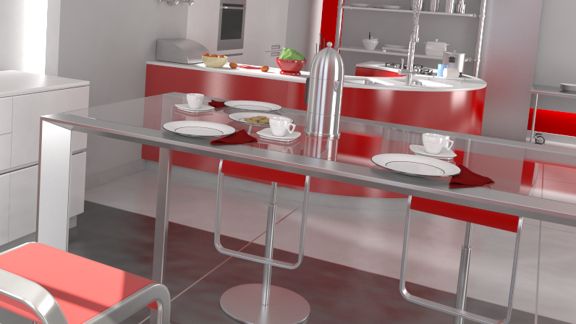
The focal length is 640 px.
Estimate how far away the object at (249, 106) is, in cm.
237.2
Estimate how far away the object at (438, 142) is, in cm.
178.6
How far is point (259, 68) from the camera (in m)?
5.111
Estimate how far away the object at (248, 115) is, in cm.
211.1
